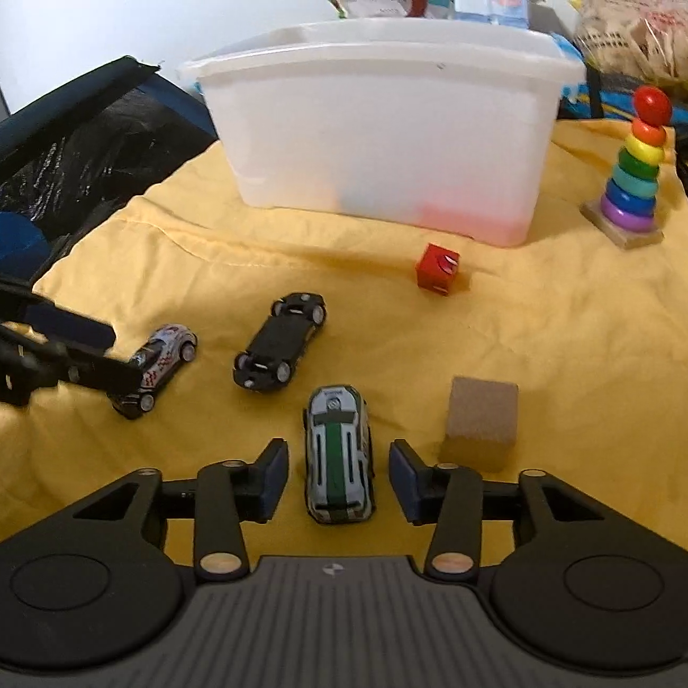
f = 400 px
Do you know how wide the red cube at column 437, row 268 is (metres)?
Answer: 0.023 metres
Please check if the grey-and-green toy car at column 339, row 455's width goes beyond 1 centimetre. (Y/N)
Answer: Y
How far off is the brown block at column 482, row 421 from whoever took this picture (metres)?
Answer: 0.149 metres
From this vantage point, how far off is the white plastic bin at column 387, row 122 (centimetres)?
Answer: 21.2 centimetres
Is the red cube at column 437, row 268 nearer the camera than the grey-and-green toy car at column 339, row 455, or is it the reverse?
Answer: the grey-and-green toy car
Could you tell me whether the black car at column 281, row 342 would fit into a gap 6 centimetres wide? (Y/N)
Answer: Y
